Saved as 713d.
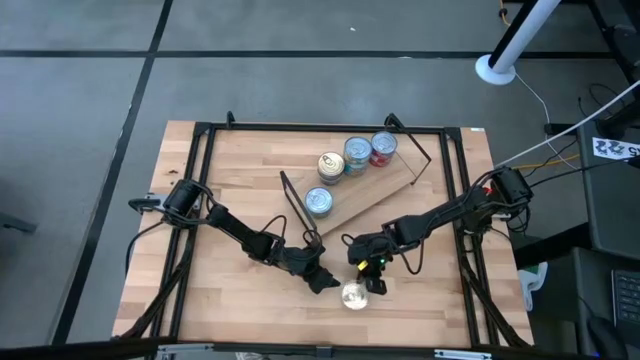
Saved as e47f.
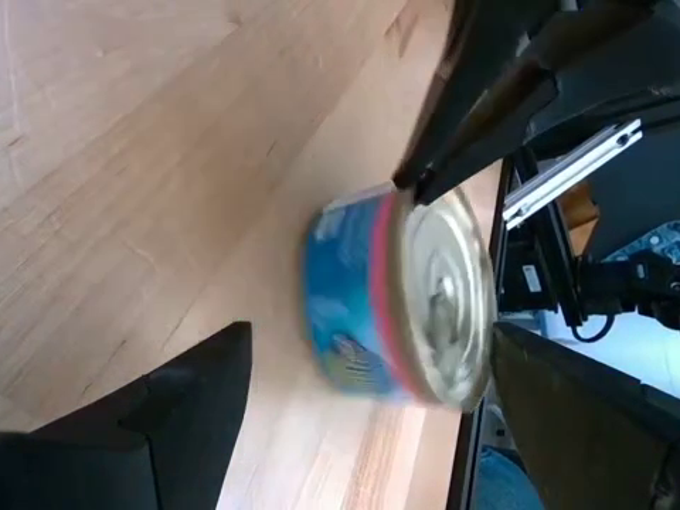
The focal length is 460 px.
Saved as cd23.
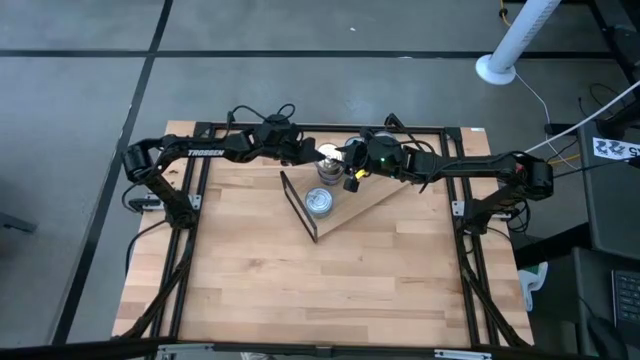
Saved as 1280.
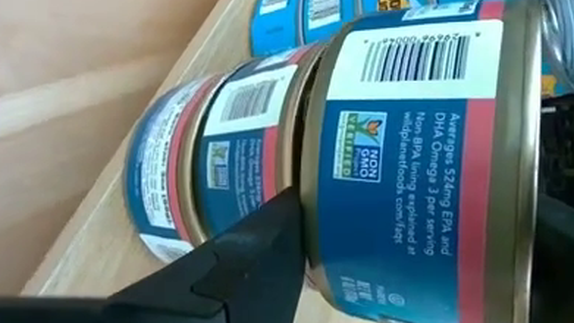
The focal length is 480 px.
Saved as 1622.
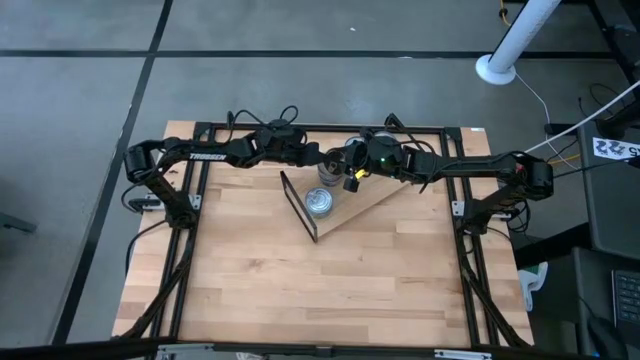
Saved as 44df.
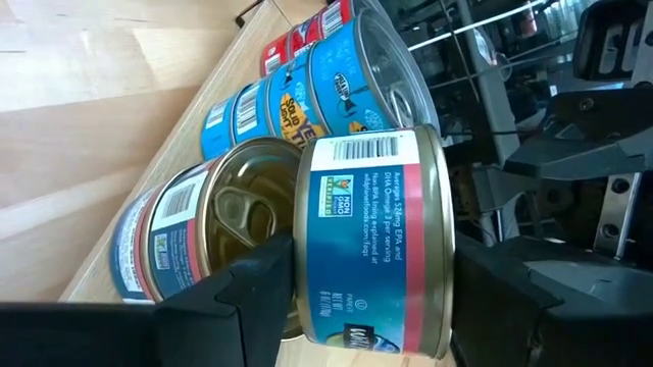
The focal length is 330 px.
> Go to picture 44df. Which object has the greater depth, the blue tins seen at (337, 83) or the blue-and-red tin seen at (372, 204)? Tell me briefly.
I think the blue tins.
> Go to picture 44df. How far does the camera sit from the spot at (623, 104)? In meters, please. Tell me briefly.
0.137 metres from the camera.
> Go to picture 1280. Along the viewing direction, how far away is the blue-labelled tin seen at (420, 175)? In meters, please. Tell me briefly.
It's roughly 0.086 metres from the lens.
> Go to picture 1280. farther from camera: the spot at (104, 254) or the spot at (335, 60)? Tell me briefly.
The spot at (104, 254) is further away.
